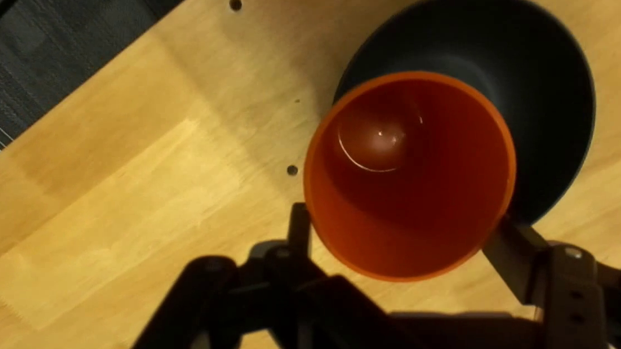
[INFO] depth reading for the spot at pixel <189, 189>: 353 mm
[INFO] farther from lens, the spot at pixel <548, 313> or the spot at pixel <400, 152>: The spot at pixel <400, 152>
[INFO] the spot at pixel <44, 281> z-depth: 390 mm
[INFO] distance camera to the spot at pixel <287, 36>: 310 mm
